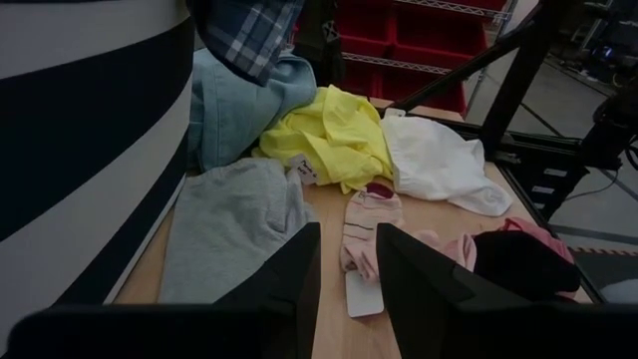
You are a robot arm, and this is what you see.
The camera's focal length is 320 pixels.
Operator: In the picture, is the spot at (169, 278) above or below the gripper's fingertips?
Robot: below
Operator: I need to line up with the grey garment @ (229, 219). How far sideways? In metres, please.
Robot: 0.121 to the left
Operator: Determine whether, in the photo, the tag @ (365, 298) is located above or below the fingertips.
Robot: below
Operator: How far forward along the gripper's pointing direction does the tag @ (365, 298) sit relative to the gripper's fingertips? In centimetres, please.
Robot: 17.1
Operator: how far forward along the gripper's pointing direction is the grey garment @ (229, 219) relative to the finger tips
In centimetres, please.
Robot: 25.3
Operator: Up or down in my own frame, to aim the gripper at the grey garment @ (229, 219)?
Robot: down
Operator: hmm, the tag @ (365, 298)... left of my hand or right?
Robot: right
